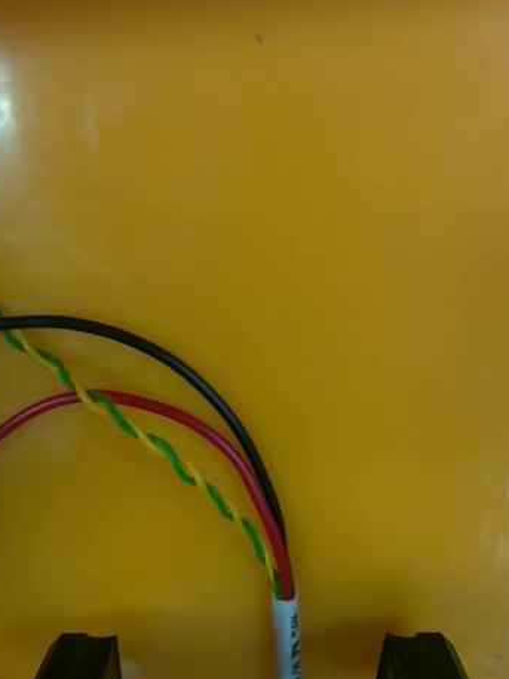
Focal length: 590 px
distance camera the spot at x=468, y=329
Around 8.9 centimeters.

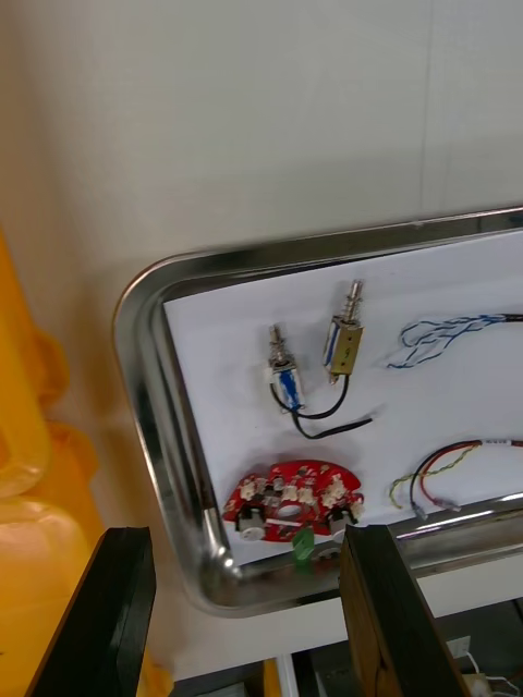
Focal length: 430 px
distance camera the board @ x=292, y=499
Around 26.9 centimeters.

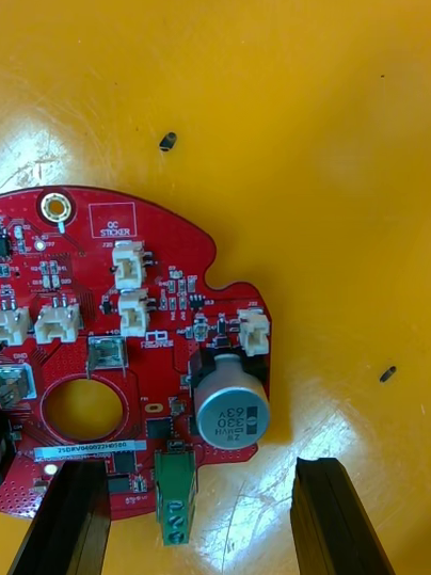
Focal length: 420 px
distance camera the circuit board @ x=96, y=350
Around 9.6 centimeters.

